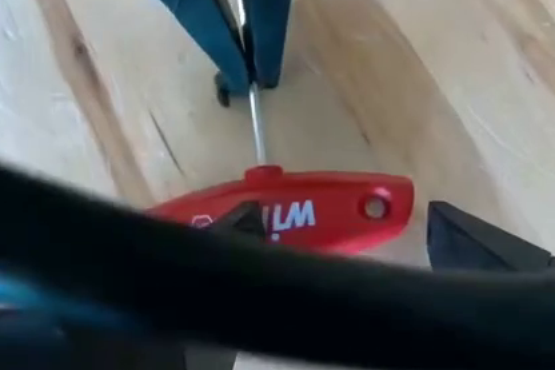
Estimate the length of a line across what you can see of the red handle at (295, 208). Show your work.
Physical size ≈ 6.2 cm
Edge pixels: (173, 199), (409, 217)
Apparent size = √((409 - 173)² + (217 - 199)²) = 237 px
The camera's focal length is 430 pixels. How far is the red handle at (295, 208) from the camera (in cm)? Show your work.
Depth = focal length · physical size / apparent size = 430 · 6.2 / 237 = 11.2 cm
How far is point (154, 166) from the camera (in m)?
0.12
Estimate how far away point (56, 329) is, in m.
0.04
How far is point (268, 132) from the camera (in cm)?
12.6
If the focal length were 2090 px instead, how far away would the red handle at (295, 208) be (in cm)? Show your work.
Depth = focal length · physical size / apparent size = 2090 · 6.2 / 237 = 54.7 cm
